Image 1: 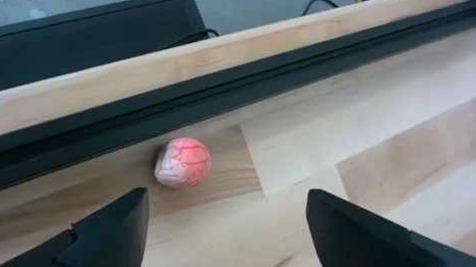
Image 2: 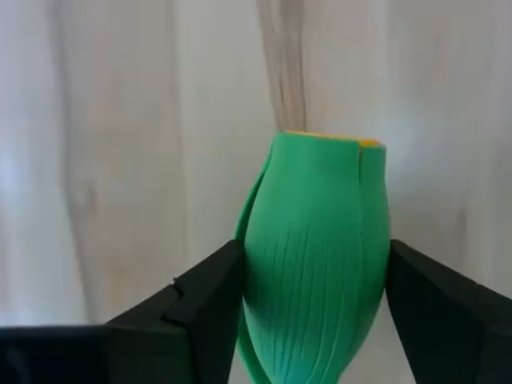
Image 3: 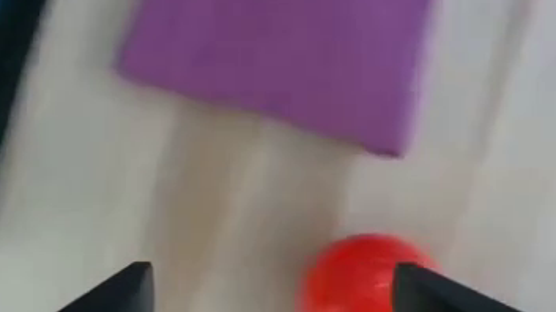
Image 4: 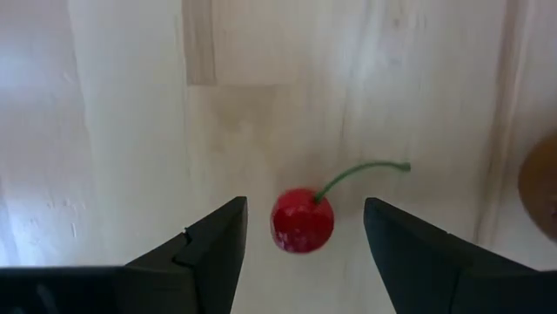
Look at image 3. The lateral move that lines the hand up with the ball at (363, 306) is 3.3 centimeters right.
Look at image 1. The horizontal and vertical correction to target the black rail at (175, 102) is 2.2 centimeters left and 2.1 centimeters up.
